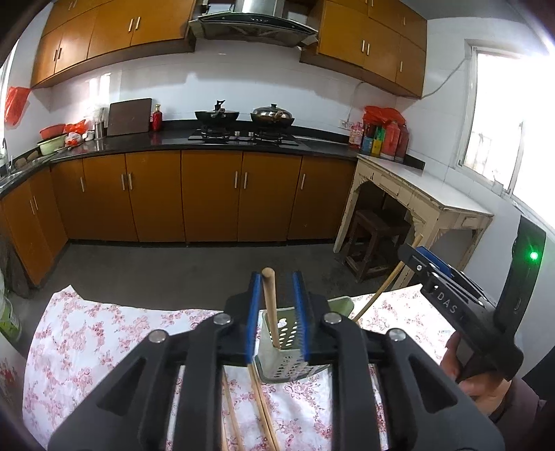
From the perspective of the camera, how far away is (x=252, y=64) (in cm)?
135.7

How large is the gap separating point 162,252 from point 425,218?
5.348 ft

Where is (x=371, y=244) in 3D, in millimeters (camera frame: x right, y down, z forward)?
(592, 113, 1238)

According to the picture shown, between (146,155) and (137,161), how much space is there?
0.242 feet

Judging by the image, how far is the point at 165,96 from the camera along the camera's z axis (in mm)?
1327

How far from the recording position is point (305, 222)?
160.0 centimetres

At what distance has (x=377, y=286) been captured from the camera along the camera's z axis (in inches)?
53.42

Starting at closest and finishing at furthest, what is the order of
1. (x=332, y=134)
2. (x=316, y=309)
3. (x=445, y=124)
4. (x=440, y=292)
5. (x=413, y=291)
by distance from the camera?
(x=316, y=309), (x=440, y=292), (x=413, y=291), (x=445, y=124), (x=332, y=134)

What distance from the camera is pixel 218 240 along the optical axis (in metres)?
1.52

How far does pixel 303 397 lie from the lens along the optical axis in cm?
26.1

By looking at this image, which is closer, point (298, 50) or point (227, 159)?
point (227, 159)

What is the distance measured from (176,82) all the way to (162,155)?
2.553ft

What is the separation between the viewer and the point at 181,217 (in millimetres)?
1342

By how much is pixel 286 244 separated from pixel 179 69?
5.603ft

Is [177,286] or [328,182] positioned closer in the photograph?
[177,286]

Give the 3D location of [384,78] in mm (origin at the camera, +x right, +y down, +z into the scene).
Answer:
(884, -1213, 1265)

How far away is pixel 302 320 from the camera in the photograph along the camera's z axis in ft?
0.28

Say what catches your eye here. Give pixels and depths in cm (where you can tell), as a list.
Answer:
- wooden chopstick (270, 307)
- green perforated utensil holder (291, 350): 20.9 cm
- floral tablecloth (104, 333)
